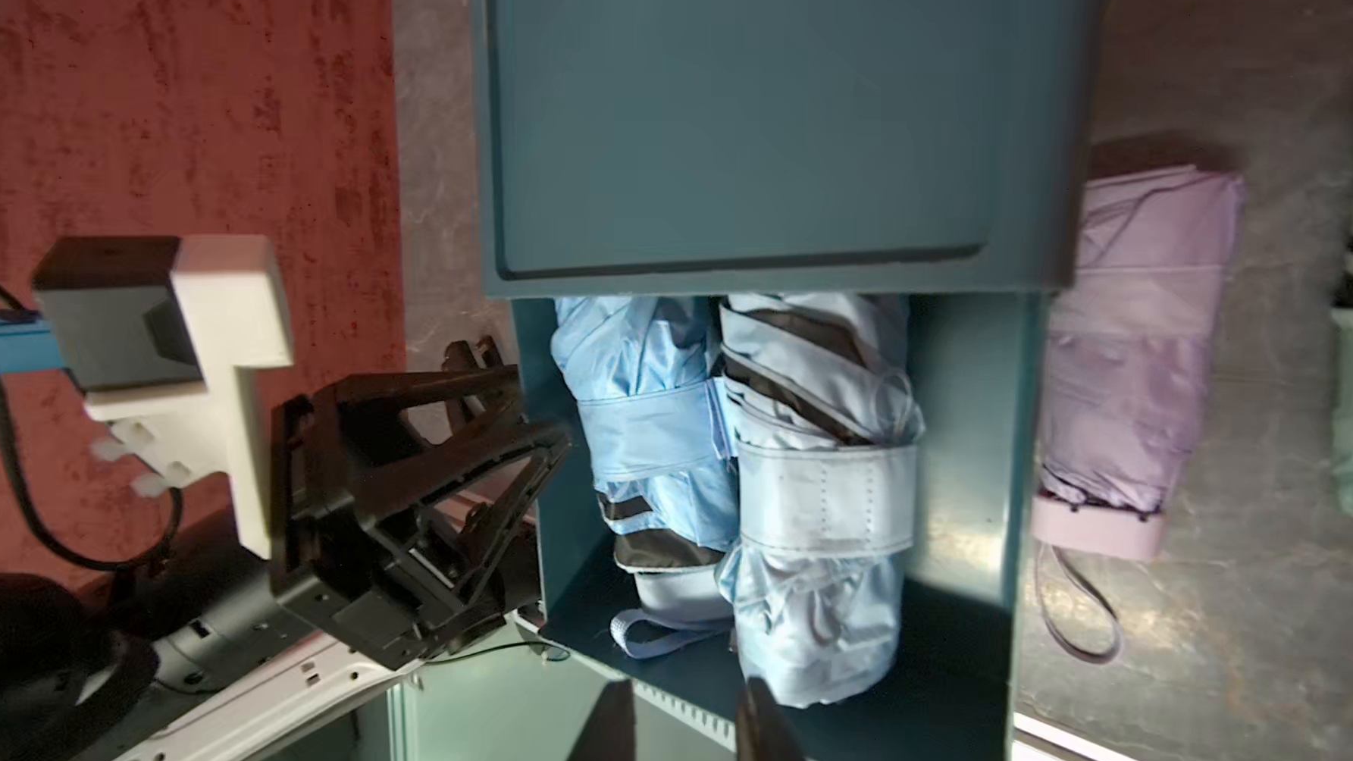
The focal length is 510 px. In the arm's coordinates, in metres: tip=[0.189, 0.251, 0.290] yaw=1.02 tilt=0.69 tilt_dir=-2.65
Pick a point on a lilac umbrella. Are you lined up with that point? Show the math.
Lilac umbrella: at (1124, 352)
Spot straight below the gripper: (816, 578)
Offset right in the picture ≈ 0.080 m
Offset up in the picture ≈ 0.062 m
Picture right, in the arm's axes = (cos(yaw), sin(yaw)) = (cos(1.02), sin(1.02)) = (0.523, 0.852)
Picture up, in the arm's axes = (-sin(yaw), cos(yaw)) = (-0.852, 0.523)
Move = offset right · picture right + offset up · picture up = 0.080 · (0.523, 0.852) + 0.062 · (-0.852, 0.523) = (-0.011, 0.101) m
Target = tip + move = (0.189, 0.251) + (-0.011, 0.101) = (0.178, 0.352) m
Length of the move = √((-0.011)² + 0.101²) = 0.102 m
Lined up (within 0.02 m)? 0.102 ≥ 0.02, so no
